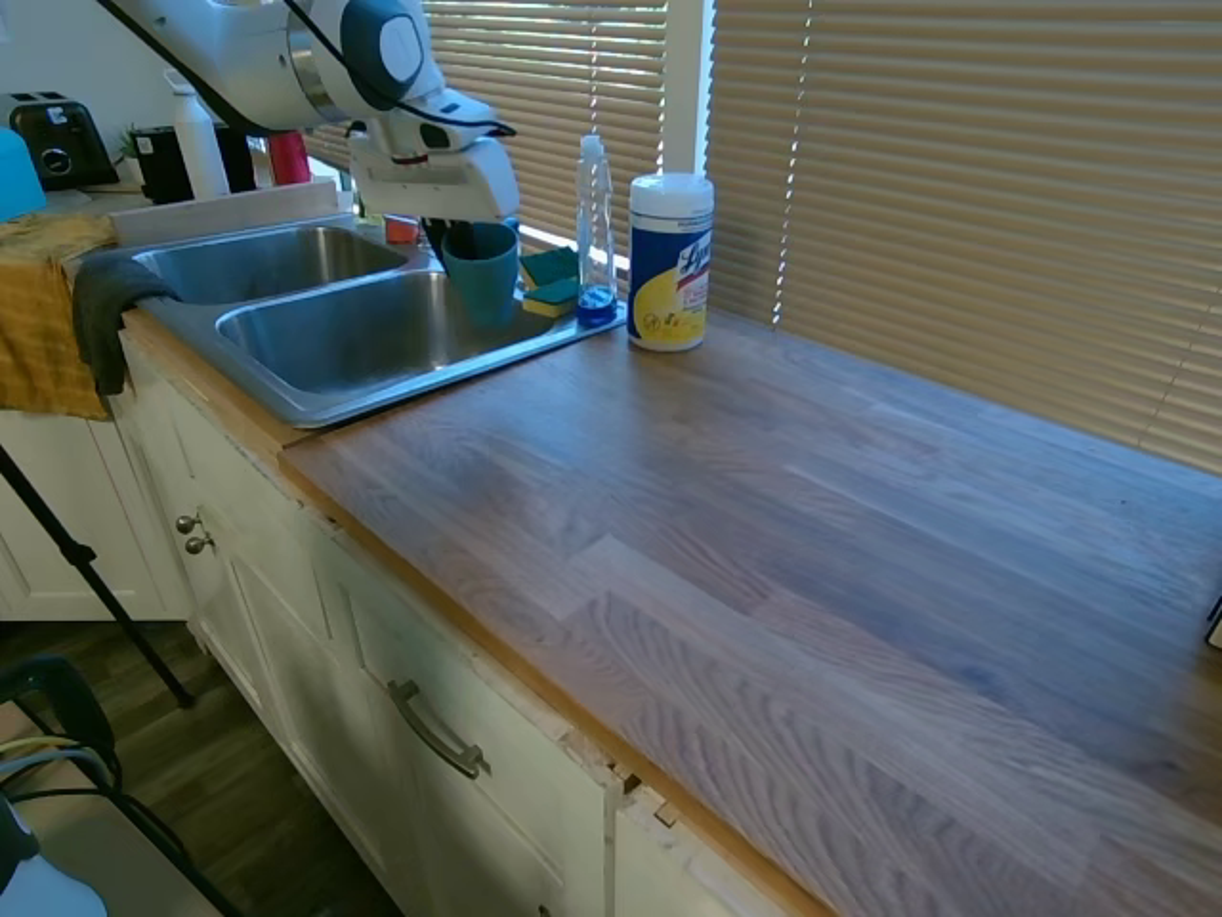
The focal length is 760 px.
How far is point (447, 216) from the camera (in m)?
0.813
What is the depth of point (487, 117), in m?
0.736
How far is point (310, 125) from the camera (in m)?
0.663
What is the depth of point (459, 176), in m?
0.761
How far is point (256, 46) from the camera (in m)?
0.615
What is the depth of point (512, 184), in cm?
76.8
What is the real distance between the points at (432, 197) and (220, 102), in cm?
21.4
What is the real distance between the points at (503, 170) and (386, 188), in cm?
15.2
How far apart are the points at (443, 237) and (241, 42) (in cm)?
26.9
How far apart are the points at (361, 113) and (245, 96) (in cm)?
9.4
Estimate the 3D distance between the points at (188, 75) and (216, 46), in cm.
3.3
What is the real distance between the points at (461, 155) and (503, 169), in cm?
4.5
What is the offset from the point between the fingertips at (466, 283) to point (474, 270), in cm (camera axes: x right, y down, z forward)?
1.1, -1.2, -1.3
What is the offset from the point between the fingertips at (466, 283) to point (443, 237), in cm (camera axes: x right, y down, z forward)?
-1.7, -4.0, -4.6
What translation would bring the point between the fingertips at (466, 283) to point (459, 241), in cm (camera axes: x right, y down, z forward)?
0.2, -3.3, -5.5
